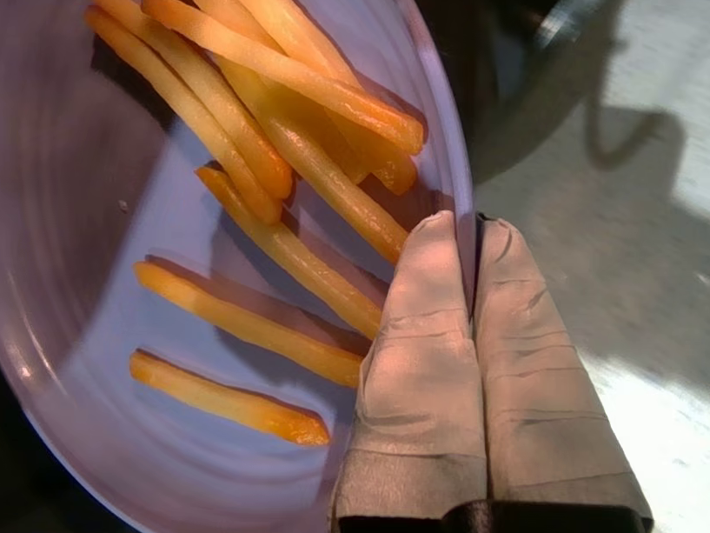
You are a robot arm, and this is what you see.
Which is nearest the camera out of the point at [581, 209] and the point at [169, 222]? The point at [169, 222]
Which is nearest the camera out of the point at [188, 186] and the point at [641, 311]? The point at [188, 186]
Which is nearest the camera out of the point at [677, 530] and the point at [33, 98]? The point at [33, 98]
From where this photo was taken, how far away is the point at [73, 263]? About 21.0 centimetres
